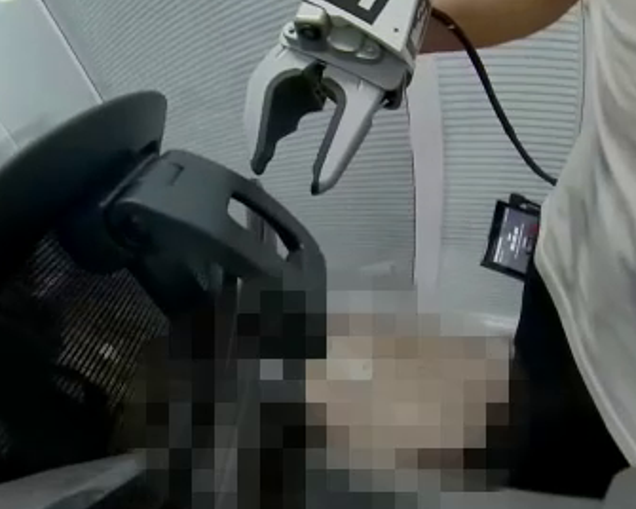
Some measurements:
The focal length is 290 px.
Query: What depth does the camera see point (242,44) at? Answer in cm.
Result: 87.6
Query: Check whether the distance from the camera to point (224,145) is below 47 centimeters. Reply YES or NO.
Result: NO
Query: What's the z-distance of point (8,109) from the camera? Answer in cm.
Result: 121.6
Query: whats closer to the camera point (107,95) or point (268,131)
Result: point (268,131)
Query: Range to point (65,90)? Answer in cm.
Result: 108.7
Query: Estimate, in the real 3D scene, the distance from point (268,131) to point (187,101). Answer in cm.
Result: 107.1
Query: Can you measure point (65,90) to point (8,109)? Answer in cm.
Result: 83.2
